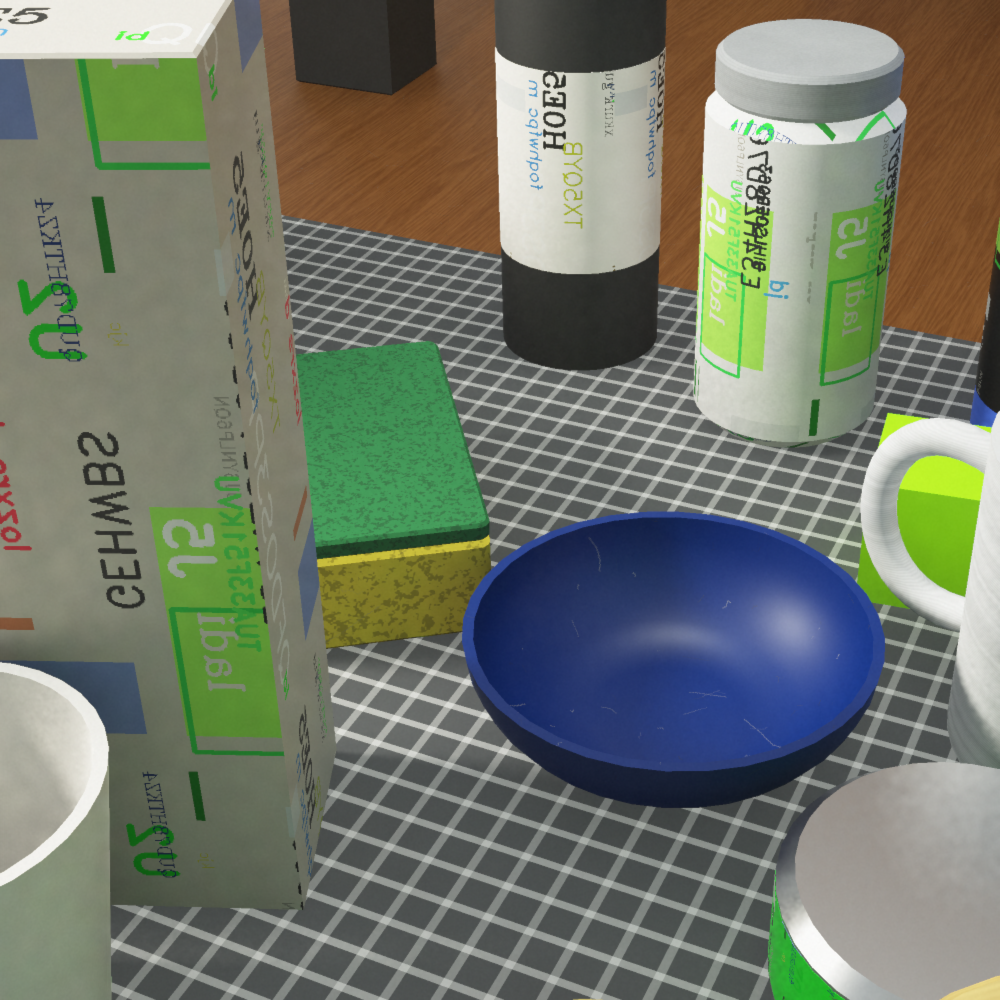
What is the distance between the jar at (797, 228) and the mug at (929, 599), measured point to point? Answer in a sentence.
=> The distance is about 0.133 metres.
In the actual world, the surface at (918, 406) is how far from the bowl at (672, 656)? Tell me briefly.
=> About 0.177 metres apart.
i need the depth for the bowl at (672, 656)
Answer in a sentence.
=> It's about 0.489 metres away.
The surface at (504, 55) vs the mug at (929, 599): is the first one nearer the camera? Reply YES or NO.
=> NO
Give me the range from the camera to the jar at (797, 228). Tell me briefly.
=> Depth: 0.538 metres.
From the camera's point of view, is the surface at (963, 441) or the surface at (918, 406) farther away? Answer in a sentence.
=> That would be the surface at (918, 406).
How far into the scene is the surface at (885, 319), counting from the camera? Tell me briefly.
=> Around 2.151 metres.
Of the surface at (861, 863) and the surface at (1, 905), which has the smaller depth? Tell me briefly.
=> The surface at (1, 905), I think.
